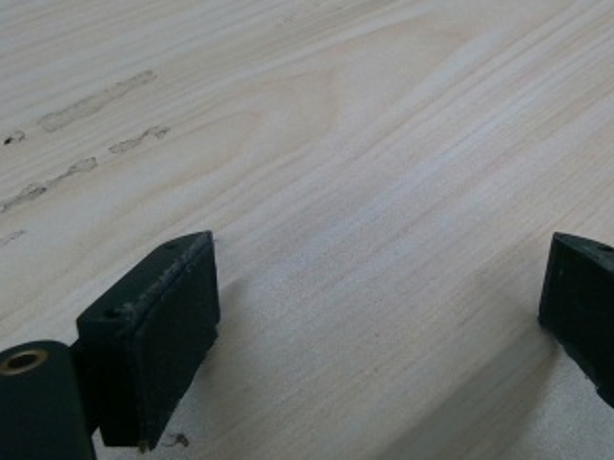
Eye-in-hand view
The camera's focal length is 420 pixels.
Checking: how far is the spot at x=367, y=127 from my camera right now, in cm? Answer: About 13.0 centimetres
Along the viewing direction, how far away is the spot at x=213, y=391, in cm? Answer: About 9.6 centimetres
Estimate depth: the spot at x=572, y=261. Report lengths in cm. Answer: About 7.6 centimetres
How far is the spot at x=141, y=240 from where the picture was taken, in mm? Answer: About 117 millimetres
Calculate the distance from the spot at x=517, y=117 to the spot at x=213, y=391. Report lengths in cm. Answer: About 11.9 centimetres
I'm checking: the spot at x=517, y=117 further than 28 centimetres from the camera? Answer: No
